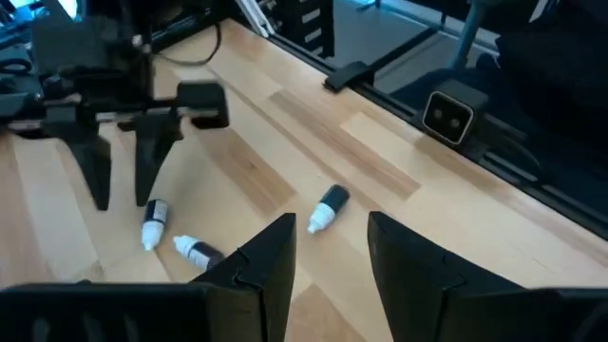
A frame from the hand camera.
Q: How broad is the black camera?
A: ~1.8 in
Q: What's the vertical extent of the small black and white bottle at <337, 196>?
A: ~0.7 in
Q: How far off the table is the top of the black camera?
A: ~2.1 in
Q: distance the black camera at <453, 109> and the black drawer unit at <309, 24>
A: ~18.0 in
